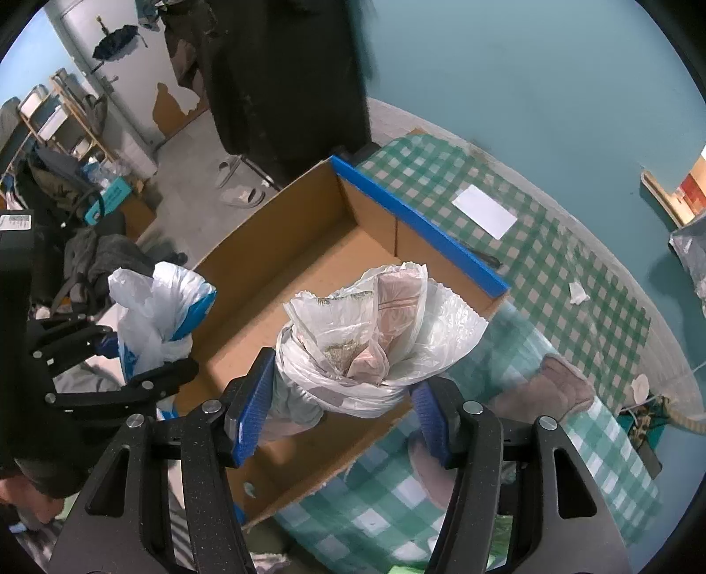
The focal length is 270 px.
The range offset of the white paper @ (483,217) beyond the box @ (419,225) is 490 mm.
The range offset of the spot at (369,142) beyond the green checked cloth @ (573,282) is 601 mm.
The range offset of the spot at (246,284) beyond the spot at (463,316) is 220 mm.
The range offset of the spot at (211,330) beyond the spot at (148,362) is 196 mm.
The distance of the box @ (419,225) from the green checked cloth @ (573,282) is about 700 mm.
